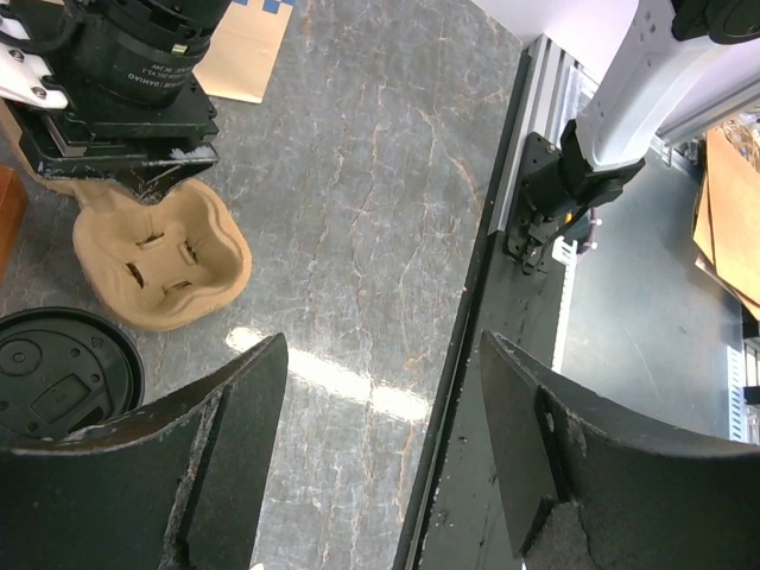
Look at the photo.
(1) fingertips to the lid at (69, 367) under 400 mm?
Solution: Yes.
